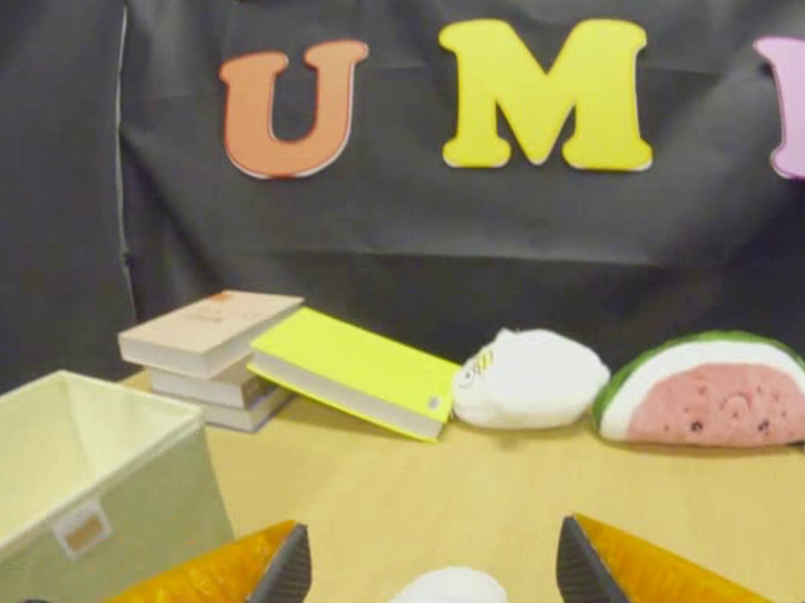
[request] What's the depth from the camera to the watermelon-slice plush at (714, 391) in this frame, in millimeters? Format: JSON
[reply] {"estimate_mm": 519}
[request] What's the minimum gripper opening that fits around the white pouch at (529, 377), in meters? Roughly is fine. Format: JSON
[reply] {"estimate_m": 0.19}
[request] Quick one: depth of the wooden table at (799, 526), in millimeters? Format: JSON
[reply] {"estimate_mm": 349}
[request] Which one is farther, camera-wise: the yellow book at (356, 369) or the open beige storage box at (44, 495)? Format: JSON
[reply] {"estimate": "yellow book"}
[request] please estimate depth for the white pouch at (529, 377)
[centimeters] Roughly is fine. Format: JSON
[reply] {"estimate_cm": 59}
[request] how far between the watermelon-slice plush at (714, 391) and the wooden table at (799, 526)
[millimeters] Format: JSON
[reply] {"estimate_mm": 216}
